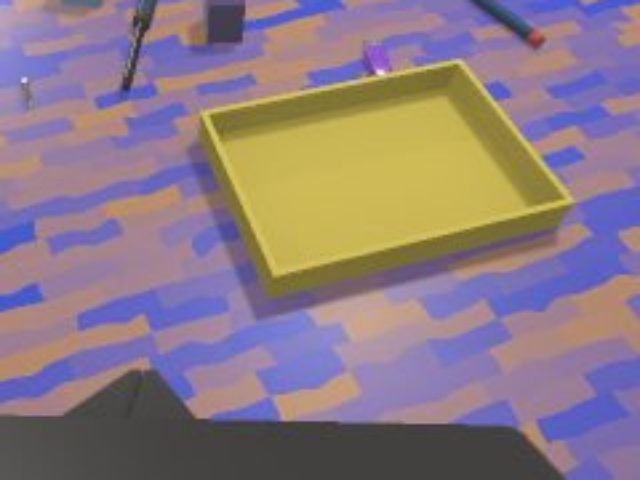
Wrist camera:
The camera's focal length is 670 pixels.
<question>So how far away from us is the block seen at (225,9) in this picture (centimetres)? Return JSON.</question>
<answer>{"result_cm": 55.1}</answer>
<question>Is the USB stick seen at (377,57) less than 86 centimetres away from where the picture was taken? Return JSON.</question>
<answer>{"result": true}</answer>
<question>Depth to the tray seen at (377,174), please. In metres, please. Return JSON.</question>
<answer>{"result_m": 0.509}</answer>
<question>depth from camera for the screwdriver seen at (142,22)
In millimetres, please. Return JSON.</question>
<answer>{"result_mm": 557}</answer>
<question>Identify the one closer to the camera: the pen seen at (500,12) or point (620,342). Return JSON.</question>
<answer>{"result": "point (620,342)"}</answer>
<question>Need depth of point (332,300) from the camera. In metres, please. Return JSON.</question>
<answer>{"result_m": 0.440}</answer>
